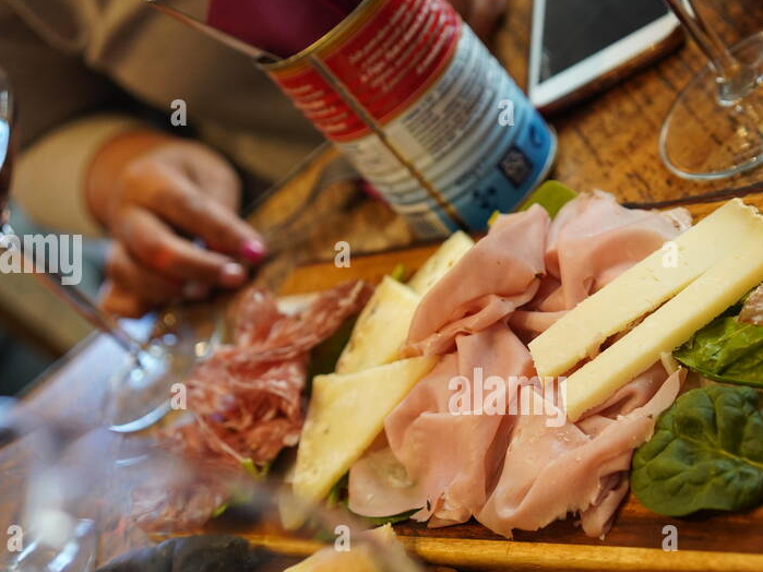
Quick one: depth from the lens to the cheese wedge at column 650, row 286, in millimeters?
463 millimeters
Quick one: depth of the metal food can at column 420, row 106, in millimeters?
551 millimeters
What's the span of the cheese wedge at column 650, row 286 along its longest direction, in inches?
4.1 inches
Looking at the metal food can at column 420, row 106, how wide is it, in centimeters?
8.2 centimeters
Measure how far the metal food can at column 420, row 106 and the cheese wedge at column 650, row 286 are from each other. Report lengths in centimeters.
16.0 centimeters
